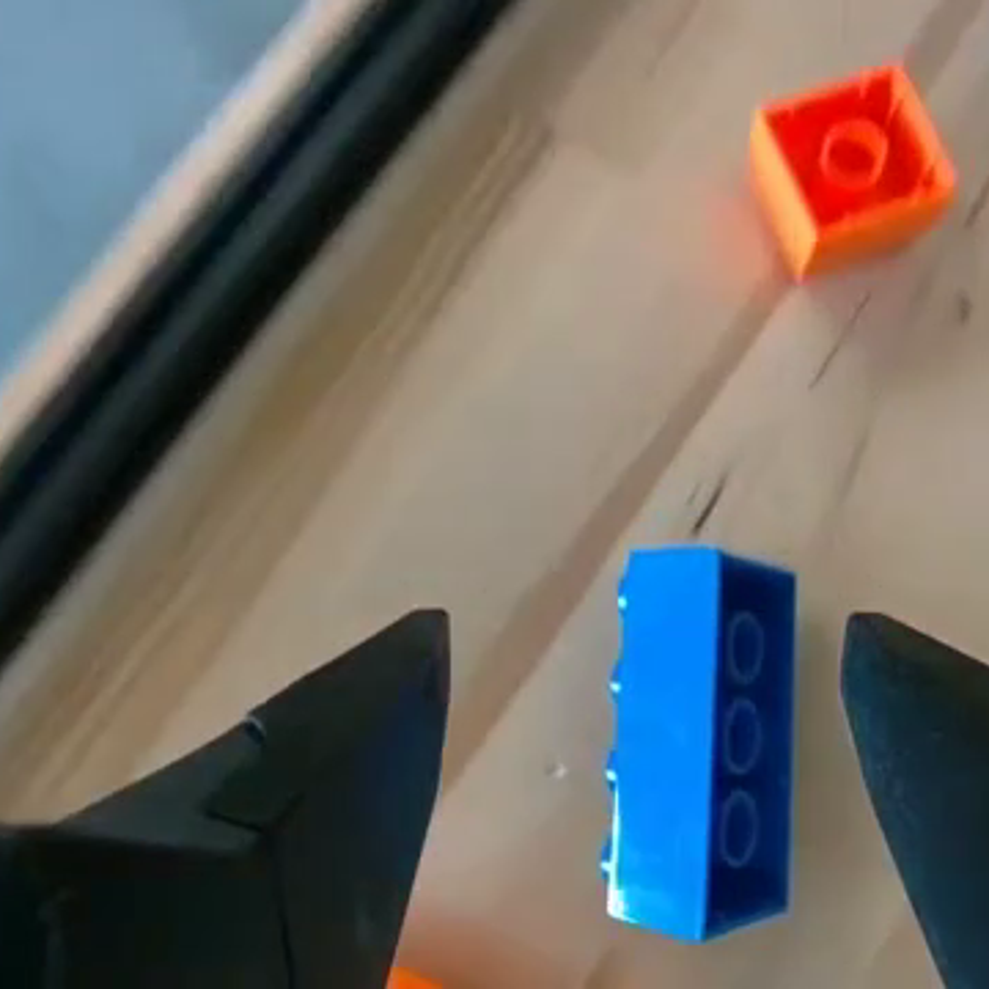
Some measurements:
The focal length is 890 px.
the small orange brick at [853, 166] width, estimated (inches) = 1.5
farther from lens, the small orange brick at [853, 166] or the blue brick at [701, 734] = small orange brick
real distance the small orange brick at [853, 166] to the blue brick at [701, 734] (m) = 0.120
